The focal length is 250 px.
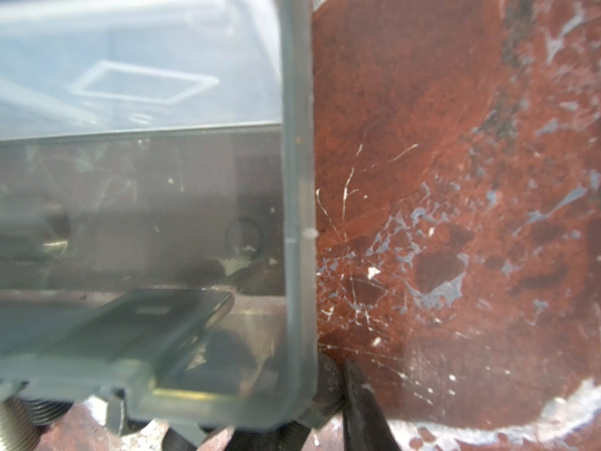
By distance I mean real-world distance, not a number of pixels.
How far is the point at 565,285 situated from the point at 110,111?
155mm

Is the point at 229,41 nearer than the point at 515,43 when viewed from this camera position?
Yes

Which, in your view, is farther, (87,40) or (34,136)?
(34,136)

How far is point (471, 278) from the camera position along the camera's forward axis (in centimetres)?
8.8

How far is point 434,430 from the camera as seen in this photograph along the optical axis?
3.73 inches

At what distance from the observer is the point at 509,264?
86 millimetres

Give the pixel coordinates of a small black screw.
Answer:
[325, 380]

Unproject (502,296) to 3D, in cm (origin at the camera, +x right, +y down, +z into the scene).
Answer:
(7.1, 2.3, 8.7)

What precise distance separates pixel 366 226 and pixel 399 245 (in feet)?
0.043

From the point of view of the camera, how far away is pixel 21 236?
10.8 centimetres

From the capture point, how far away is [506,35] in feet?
0.260

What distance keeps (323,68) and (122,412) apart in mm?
127

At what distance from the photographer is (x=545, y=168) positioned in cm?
8.1

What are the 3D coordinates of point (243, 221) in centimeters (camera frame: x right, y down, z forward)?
(-2.1, -0.1, 9.5)

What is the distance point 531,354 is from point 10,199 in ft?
0.684

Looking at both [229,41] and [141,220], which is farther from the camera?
[141,220]

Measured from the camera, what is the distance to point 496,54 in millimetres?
80

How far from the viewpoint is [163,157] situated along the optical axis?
9.7 cm
